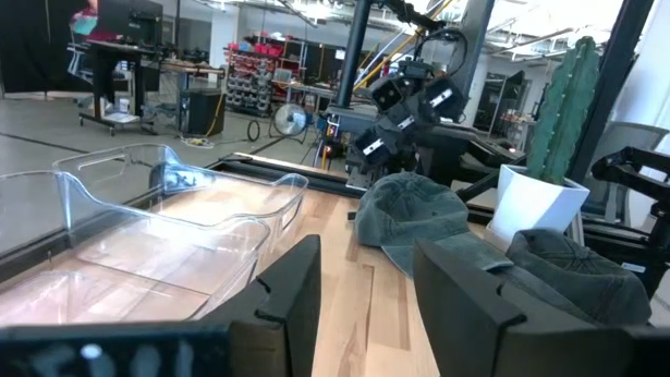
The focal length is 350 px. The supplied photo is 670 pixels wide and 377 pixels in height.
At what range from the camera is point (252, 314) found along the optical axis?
6.0cm

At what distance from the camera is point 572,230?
59.5 cm

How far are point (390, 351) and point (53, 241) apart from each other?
380mm

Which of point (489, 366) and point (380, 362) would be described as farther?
point (380, 362)

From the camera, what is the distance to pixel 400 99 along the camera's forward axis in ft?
1.888

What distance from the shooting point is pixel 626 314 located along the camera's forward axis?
0.388m

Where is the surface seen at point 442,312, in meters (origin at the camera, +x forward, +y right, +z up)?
(0.083, 0.026, -0.029)

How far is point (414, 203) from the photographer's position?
0.532 meters

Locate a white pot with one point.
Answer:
[538,204]

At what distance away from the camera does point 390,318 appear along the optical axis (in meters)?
0.348

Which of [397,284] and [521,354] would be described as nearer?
[521,354]

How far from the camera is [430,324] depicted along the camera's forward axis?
3.53 inches

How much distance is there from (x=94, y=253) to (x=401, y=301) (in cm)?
33.9

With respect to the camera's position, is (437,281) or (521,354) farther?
(437,281)

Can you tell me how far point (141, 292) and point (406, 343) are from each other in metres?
0.256

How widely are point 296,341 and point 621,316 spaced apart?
0.474 m

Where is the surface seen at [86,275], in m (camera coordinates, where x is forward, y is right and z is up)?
(0.352, -0.248, -0.087)

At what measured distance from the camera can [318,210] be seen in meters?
0.563
